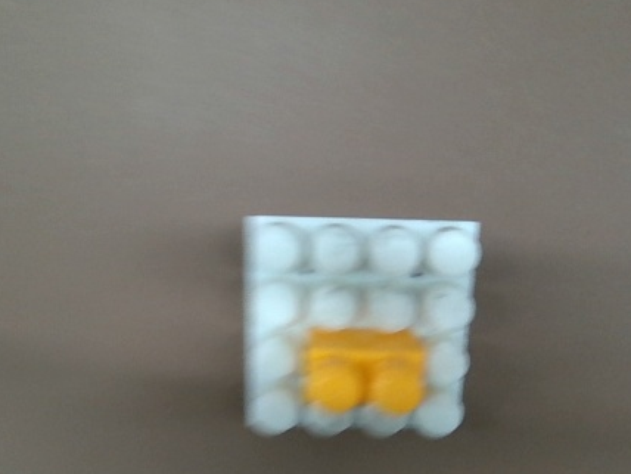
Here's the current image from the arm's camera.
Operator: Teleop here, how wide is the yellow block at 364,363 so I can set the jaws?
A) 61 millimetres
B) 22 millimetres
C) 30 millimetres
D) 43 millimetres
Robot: D)
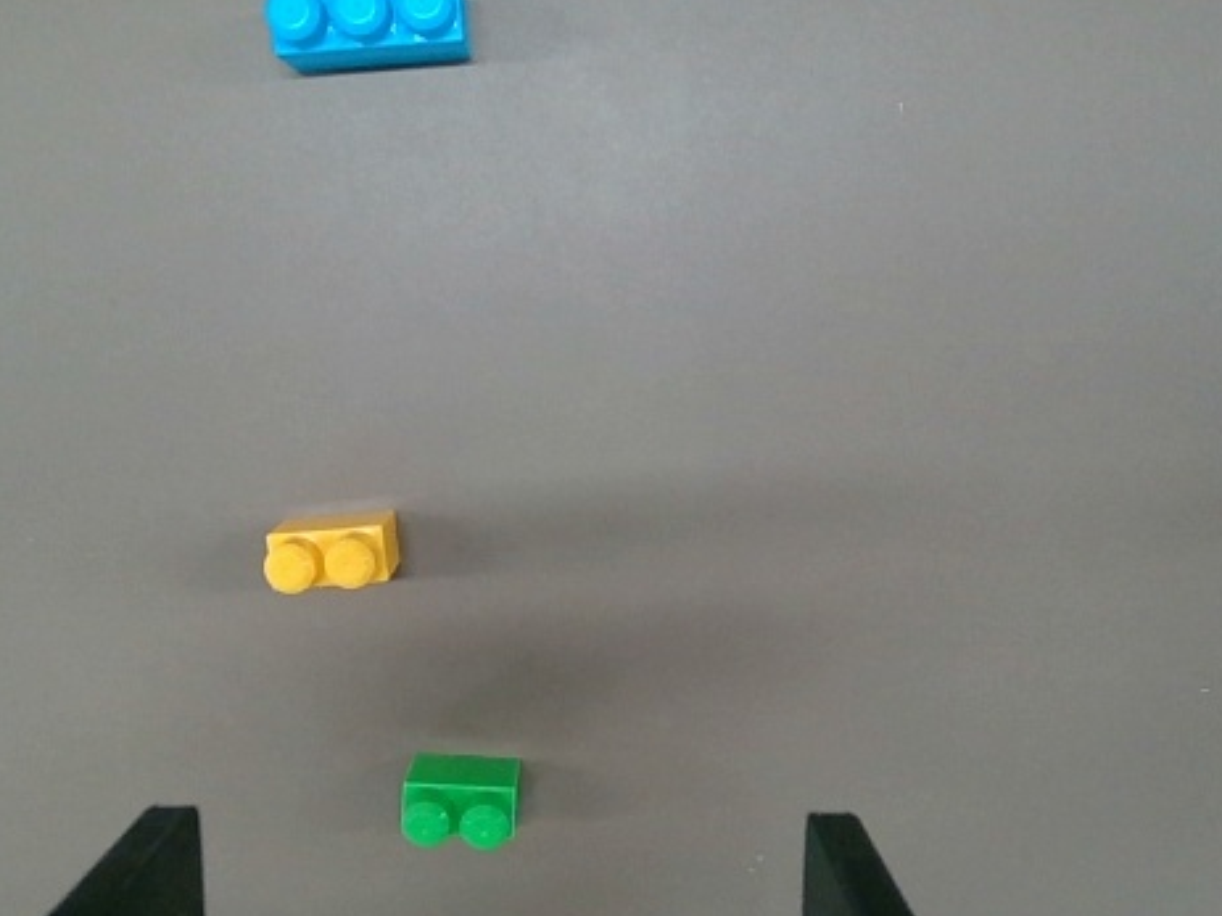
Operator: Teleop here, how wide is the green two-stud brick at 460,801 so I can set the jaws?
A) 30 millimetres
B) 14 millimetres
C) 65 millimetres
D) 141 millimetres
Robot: C)
